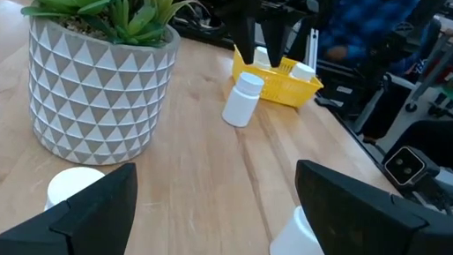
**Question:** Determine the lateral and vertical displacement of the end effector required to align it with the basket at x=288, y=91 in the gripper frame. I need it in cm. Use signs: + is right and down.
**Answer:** 16.6, 6.9

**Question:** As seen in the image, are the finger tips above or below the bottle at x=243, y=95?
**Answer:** below

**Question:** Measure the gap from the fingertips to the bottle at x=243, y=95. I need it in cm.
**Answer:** 29.4

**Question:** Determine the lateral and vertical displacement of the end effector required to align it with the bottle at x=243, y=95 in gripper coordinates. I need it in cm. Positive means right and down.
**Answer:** 6.4, 4.6

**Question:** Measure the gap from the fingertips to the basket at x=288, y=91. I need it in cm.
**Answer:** 43.6

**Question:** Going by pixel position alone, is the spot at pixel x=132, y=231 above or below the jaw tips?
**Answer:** below

